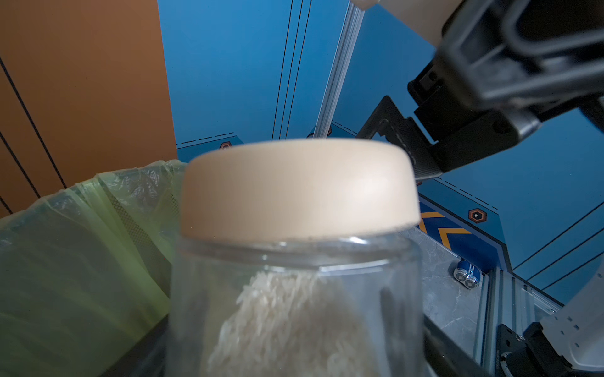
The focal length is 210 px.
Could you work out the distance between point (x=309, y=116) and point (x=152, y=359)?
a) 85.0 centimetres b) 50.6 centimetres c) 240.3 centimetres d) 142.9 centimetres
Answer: a
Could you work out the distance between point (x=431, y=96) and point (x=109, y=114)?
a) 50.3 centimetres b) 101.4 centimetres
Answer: a
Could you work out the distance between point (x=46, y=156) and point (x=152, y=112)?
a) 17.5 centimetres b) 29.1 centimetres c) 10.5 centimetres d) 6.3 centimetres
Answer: a
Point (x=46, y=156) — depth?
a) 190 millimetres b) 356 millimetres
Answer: b
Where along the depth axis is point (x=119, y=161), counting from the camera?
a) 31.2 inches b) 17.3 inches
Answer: b
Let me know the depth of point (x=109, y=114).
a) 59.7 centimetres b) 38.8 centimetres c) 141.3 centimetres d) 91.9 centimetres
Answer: b
